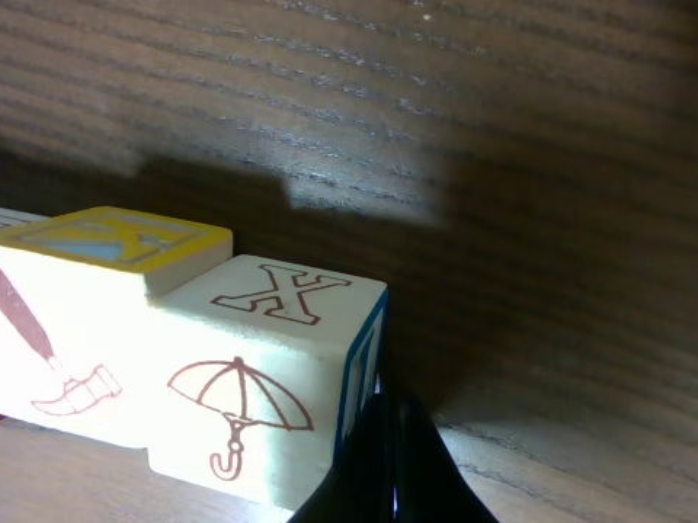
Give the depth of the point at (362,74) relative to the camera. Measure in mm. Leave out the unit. 80
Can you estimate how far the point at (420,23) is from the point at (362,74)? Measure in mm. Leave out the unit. 12
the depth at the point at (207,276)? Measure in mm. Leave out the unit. 84
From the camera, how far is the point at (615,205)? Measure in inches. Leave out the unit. 3.0
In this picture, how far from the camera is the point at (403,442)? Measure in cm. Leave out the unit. 7.2
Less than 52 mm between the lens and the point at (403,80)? nope
